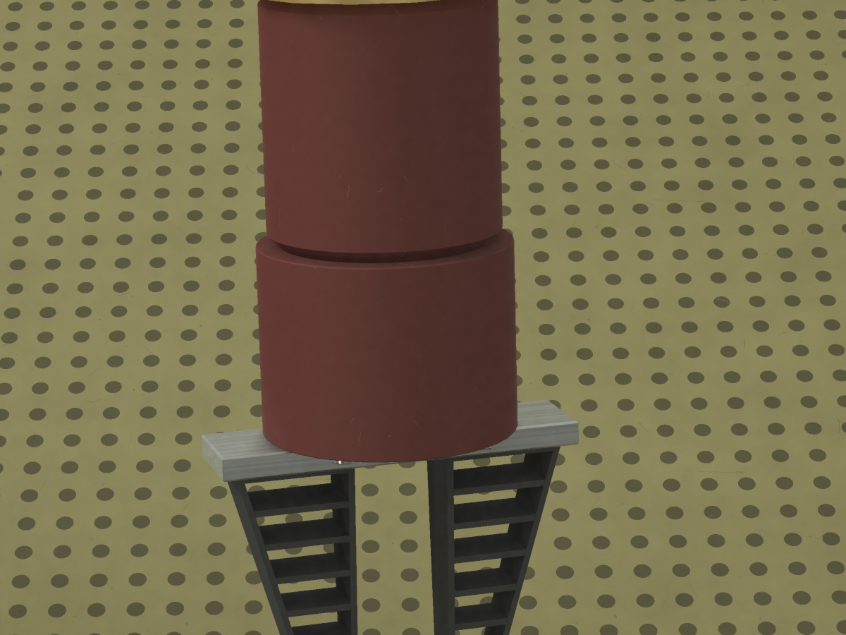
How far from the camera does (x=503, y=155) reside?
2602 mm

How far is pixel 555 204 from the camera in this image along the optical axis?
2.555 metres

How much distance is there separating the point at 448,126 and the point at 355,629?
0.128 m

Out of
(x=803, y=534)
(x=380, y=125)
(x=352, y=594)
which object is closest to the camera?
(x=380, y=125)

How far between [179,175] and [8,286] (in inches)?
7.69

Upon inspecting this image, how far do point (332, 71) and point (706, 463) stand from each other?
168.9 centimetres

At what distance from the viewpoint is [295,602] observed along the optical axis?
28.25 inches

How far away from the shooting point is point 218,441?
70.8 cm

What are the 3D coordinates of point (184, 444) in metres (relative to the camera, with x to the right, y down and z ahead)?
(-0.190, 0.101, 2.348)

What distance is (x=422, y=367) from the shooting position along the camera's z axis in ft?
2.238

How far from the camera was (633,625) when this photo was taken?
2.213m

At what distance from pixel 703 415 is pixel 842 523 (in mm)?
153

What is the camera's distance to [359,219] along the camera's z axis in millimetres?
676

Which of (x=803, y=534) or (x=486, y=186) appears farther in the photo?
(x=803, y=534)

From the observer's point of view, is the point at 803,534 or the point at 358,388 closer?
the point at 358,388

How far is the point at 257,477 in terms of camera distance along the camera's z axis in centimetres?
69.7

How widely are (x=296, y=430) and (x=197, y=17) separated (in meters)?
2.080

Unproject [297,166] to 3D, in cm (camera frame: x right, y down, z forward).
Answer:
(-2.9, -3.5, 68.1)

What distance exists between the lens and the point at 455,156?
67.8 centimetres

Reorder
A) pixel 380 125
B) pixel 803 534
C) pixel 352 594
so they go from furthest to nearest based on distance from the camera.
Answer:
pixel 803 534, pixel 352 594, pixel 380 125

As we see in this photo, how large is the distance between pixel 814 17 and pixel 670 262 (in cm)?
36.8

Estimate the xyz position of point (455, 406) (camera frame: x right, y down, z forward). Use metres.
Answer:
(0.007, 0.021, 0.688)
